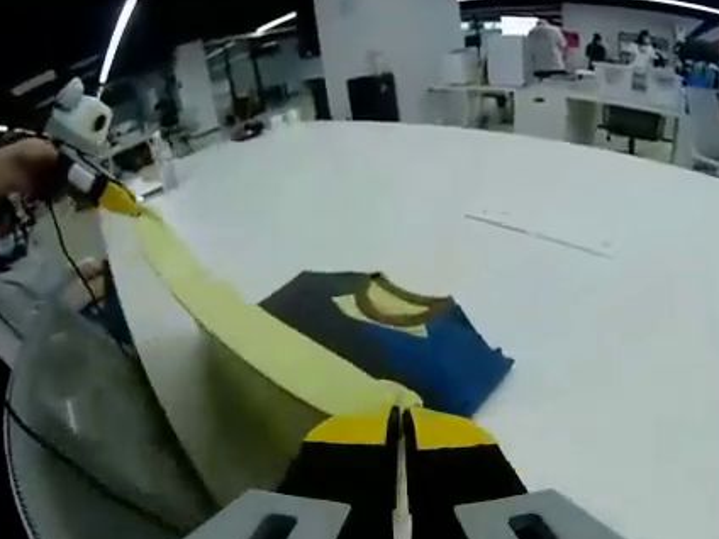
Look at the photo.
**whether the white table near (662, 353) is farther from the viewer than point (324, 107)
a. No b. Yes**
a. No

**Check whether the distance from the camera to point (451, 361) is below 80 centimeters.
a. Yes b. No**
a. Yes

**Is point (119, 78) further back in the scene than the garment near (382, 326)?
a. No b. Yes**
b. Yes

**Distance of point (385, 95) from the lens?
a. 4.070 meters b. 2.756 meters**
b. 2.756 meters

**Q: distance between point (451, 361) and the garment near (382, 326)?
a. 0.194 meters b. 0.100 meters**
b. 0.100 meters

